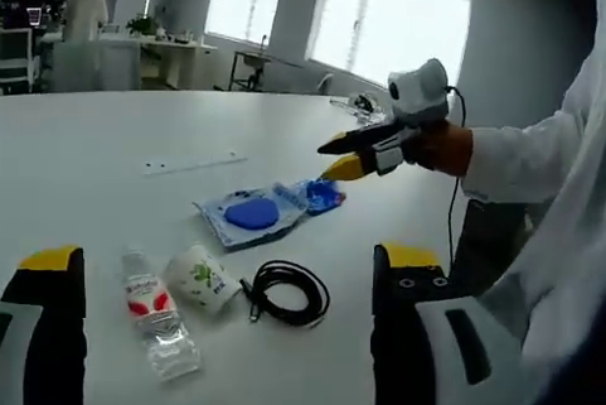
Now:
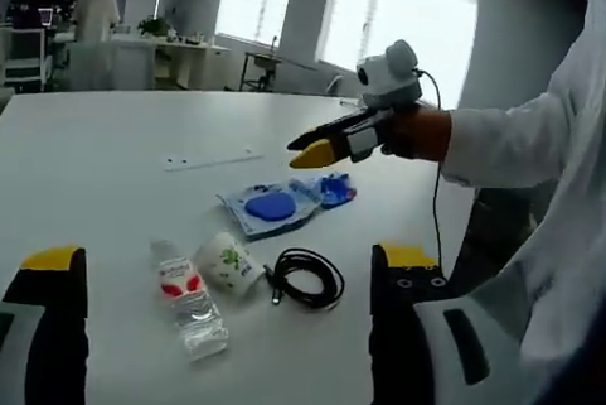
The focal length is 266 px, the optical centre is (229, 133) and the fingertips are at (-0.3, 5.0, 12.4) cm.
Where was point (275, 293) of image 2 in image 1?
[253, 309]
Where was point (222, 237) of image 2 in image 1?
[195, 251]
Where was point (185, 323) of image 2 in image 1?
[153, 343]
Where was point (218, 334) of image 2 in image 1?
[189, 356]
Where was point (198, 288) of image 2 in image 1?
[165, 307]
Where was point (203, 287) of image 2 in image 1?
[171, 306]
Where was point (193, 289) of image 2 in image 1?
[160, 308]
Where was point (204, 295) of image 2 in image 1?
[173, 315]
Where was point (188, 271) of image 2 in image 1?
[156, 288]
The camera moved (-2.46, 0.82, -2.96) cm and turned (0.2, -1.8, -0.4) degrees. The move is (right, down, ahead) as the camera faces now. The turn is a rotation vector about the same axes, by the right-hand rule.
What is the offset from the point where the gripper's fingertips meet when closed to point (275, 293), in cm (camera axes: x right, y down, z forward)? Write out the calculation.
Same point in image 1: (253, 309)
Lens distortion: too large to triangulate
Estimated depth ≈ 31.8 cm
Right of the camera ≈ 6.4 cm
Down from the camera ≈ 22.2 cm
From the fingertips = (right, down, depth) - fingertips = (6.4, 22.2, 31.8) - (-0.3, 5.0, 12.4) = (6.7, 17.2, 19.4) cm
Is that point where the fingertips would close? no
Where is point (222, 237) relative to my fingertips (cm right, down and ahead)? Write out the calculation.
Same point in image 1: (195, 251)
Lens distortion: too large to triangulate
Estimated depth ≈ 33.3 cm
Right of the camera ≈ -0.9 cm
Down from the camera ≈ 13.8 cm
From the fingertips = (right, down, depth) - fingertips = (-0.9, 13.8, 33.3) - (-0.3, 5.0, 12.4) = (-0.6, 8.8, 20.9) cm
Is that point where the fingertips would close? no
